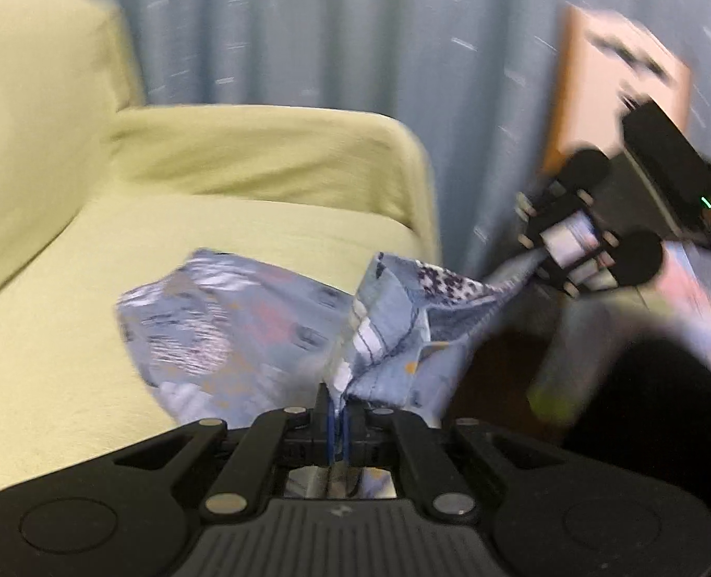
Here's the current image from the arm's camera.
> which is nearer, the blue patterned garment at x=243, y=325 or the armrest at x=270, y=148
the blue patterned garment
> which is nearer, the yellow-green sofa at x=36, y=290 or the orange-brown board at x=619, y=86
the yellow-green sofa
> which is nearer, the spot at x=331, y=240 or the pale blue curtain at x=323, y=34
the spot at x=331, y=240
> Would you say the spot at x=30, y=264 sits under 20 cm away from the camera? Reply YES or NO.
NO
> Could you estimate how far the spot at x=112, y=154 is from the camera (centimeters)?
Estimated at 62 cm.
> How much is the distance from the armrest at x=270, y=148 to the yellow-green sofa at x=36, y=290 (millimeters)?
It's about 447 mm.
